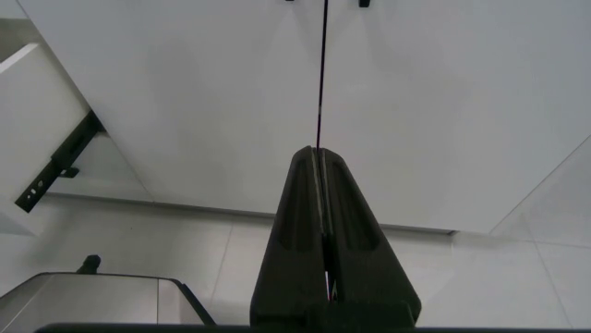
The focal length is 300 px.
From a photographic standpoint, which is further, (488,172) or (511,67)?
(488,172)

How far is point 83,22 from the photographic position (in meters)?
0.376

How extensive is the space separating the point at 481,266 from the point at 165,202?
852mm

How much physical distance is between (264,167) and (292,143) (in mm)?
88

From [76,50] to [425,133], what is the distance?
21.58 inches

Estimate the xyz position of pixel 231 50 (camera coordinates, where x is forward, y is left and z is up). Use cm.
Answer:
(39.7, 8.5, 15.1)

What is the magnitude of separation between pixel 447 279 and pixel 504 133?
1.514 ft

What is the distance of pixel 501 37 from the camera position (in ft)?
1.238

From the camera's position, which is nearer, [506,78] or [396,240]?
[506,78]

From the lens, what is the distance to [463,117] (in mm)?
479

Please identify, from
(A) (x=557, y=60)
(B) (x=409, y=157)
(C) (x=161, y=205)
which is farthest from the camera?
(C) (x=161, y=205)

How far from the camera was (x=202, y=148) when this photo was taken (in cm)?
56.0

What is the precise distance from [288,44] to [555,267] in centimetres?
94.1

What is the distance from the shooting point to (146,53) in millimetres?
406

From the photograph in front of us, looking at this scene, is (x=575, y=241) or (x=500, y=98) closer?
(x=500, y=98)

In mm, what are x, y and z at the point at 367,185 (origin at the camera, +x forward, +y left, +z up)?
(630, -154, -45)

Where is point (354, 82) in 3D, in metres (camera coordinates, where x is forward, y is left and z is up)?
(0.439, -0.087, 0.119)

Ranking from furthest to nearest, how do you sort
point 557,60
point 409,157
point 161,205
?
1. point 161,205
2. point 409,157
3. point 557,60

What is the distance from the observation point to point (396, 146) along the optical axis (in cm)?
53.9

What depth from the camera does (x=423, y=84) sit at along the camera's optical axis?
434mm

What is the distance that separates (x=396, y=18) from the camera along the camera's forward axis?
0.359 metres

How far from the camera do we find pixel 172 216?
30.71 inches

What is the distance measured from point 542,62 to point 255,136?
0.432 m
